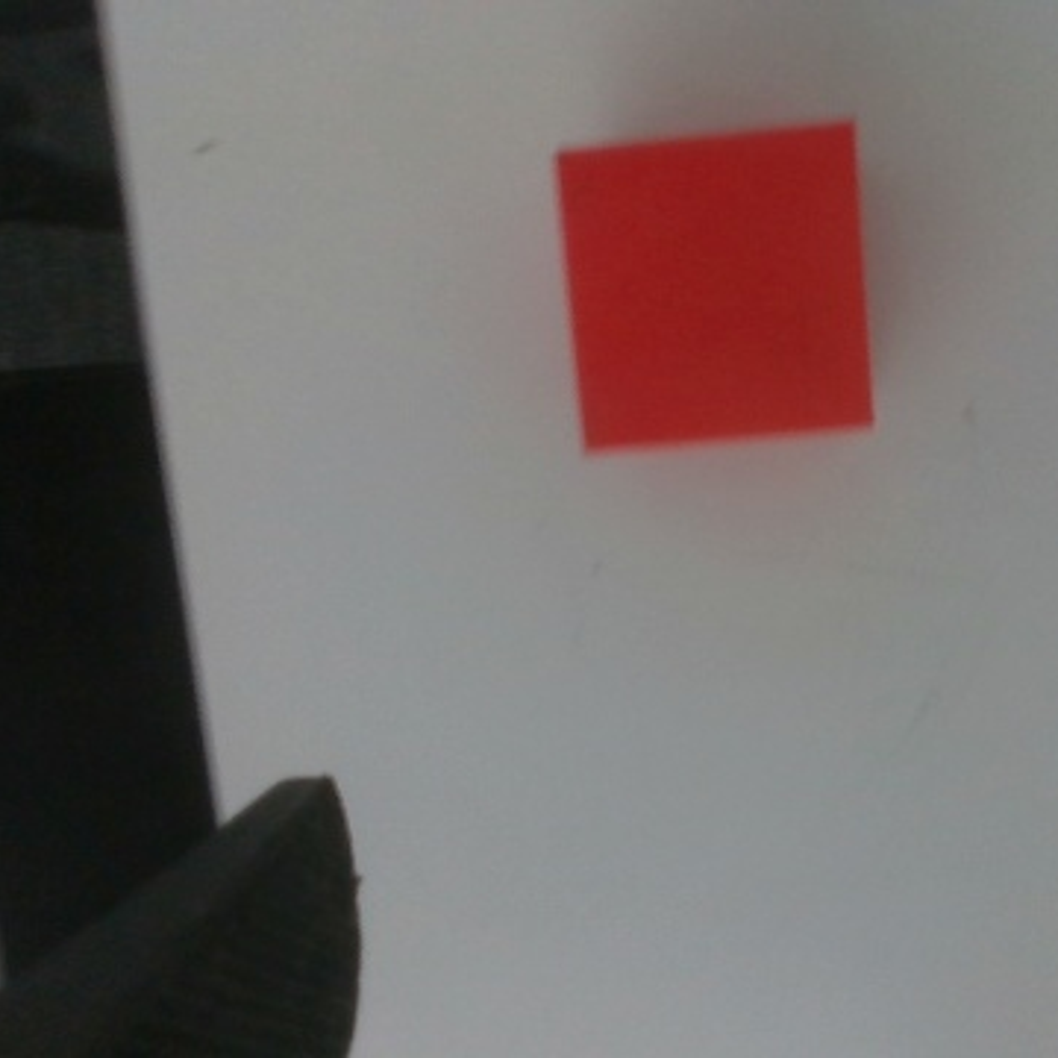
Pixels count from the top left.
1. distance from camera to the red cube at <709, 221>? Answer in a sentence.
In this image, the depth of the red cube at <709, 221> is roughly 21.3 centimetres.
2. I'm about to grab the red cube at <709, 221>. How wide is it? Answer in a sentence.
The red cube at <709, 221> is roughly 4.7 centimetres across.
